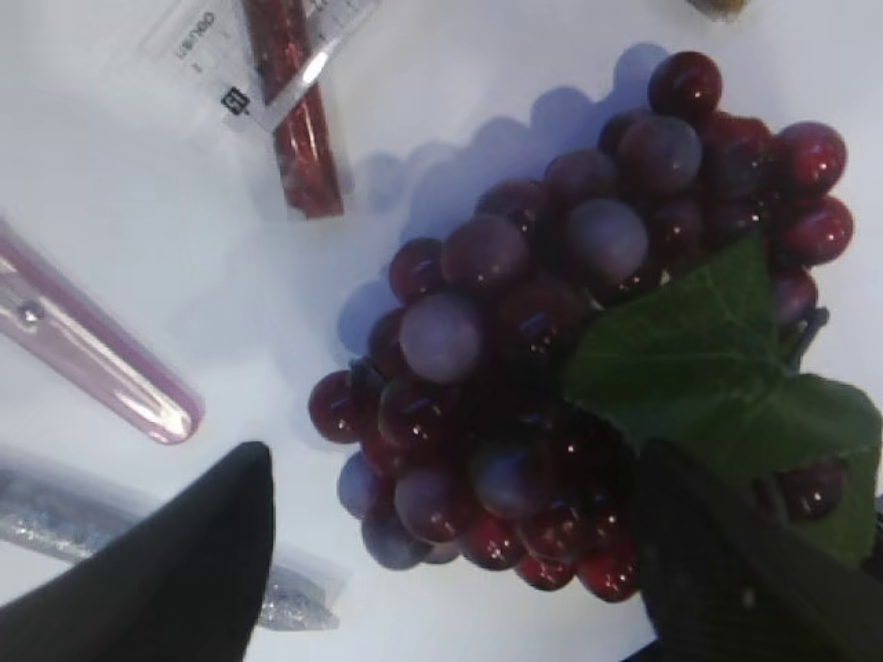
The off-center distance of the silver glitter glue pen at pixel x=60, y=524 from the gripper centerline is 4 inches left.
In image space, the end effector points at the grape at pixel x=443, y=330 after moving up.
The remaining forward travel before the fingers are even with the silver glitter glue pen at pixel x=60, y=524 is 2 inches.
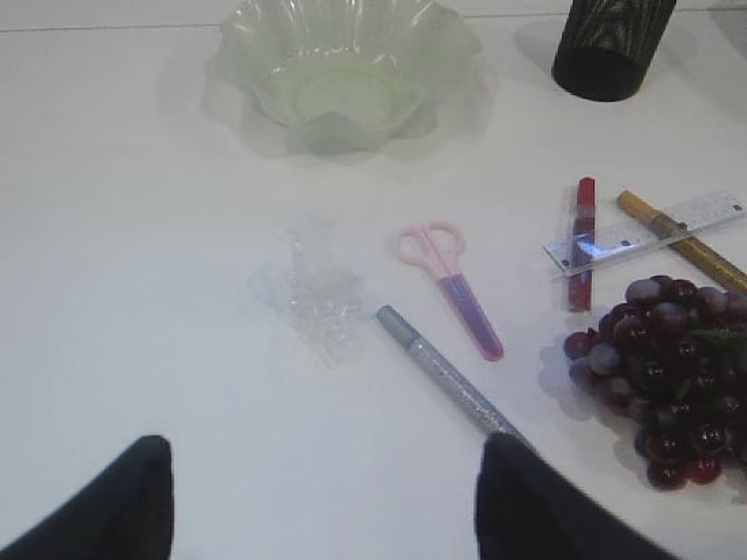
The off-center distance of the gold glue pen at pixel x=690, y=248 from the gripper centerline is 10 inches right.
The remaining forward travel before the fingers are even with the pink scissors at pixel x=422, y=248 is 14 inches.
